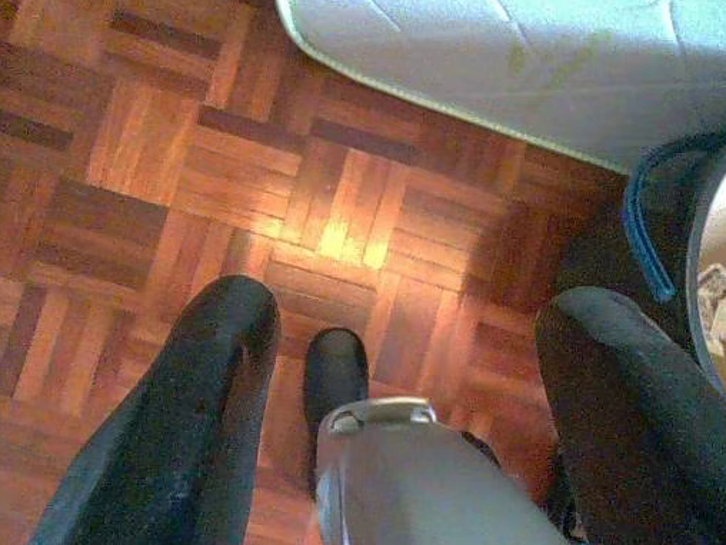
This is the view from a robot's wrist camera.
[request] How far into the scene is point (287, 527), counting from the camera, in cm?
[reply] 63.1 cm.
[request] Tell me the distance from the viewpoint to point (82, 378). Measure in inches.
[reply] 24.2 in.
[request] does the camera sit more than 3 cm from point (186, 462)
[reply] Yes.
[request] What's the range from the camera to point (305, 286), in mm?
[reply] 637 mm.
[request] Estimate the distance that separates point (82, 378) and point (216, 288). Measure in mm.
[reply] 595 mm.
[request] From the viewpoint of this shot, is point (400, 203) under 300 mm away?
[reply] No.
